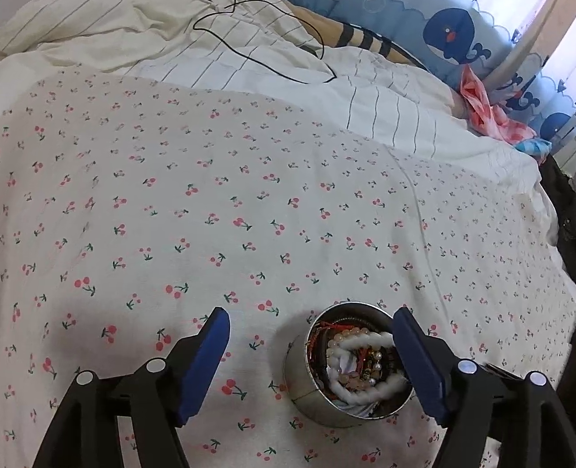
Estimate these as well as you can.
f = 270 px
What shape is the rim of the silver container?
The rim is round.
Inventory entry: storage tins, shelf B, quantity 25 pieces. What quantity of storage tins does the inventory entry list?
The entry lists 25 pieces.
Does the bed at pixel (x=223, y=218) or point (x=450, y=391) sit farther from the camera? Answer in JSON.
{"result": "bed at pixel (x=223, y=218)"}
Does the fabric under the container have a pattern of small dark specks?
Yes, it is covered in small dark specks.
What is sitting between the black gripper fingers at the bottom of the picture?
It is a round silver container with small items inside.
